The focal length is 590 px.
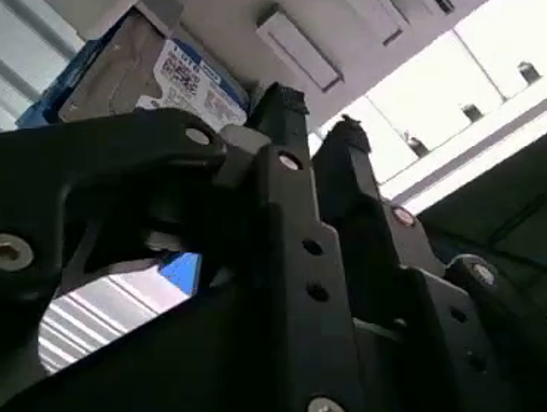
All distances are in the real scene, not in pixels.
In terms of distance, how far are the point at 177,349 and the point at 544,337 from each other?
0.070 m

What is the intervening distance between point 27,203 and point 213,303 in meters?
0.029

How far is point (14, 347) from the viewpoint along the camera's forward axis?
0.070 metres

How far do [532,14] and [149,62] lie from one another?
0.715ft

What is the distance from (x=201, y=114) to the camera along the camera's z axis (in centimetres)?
27.9

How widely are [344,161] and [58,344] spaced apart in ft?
1.414

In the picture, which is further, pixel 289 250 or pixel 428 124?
pixel 428 124

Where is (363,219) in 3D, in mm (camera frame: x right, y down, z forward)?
(19, 3, 124)

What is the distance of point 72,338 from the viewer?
1.623 feet

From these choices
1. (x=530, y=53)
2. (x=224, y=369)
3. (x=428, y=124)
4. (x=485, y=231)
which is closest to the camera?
(x=224, y=369)

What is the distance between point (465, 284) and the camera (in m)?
0.112

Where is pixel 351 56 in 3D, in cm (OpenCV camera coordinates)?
(4.5, -8.6, 33.3)

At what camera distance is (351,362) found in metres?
0.074

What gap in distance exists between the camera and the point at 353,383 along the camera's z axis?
7.1 centimetres

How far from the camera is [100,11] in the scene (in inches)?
7.17

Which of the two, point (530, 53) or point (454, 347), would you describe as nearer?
point (454, 347)

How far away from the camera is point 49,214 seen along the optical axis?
0.077m
